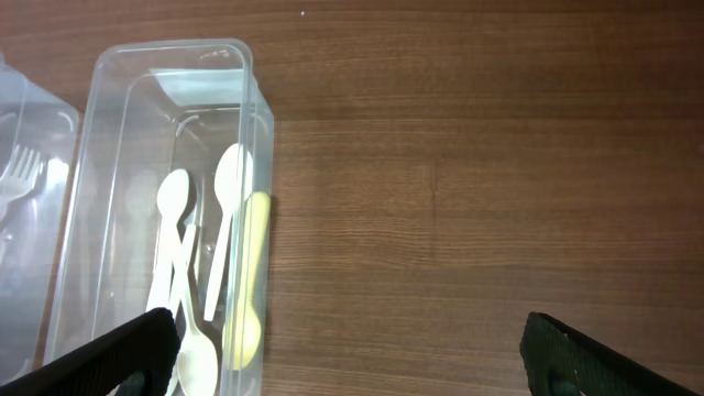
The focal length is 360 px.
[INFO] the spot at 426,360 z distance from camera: 31 cm
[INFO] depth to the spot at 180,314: 33 cm
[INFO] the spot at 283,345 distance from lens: 32 cm
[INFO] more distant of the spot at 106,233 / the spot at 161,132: The spot at 161,132
